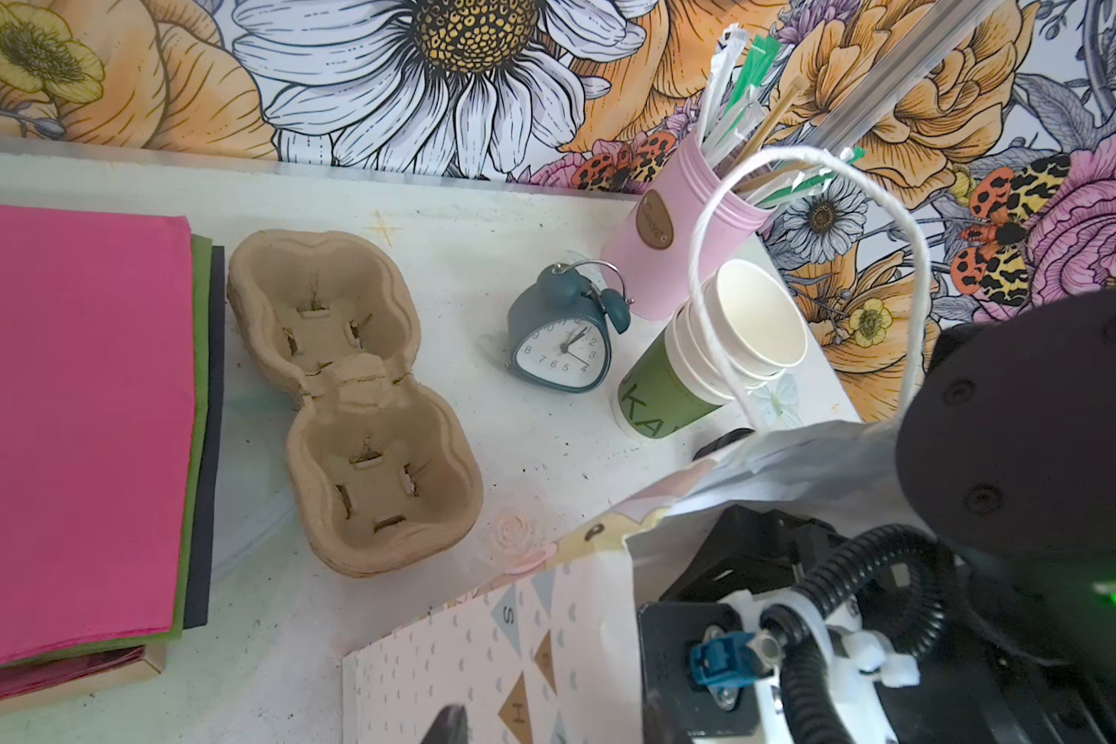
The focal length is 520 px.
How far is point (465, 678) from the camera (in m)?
0.15
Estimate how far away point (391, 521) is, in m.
0.34
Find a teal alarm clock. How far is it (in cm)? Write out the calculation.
Position in the image: (562, 312)
Edges: (518, 298), (610, 341)
Size in pixels = √((610 - 518)² + (341 - 298)²) = 102 px
Physical size ≈ 8.1 cm
Distance from the camera = focal length × physical size / size in pixels = 520 × 8.1 / 102 = 41.3 cm
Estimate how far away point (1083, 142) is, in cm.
56.1
